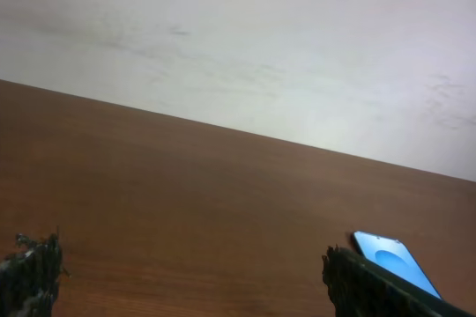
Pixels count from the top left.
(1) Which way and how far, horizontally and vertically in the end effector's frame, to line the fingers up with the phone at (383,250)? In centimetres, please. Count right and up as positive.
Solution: [+25.1, -20.8]
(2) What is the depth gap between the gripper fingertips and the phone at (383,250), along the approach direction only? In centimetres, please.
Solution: 22.0
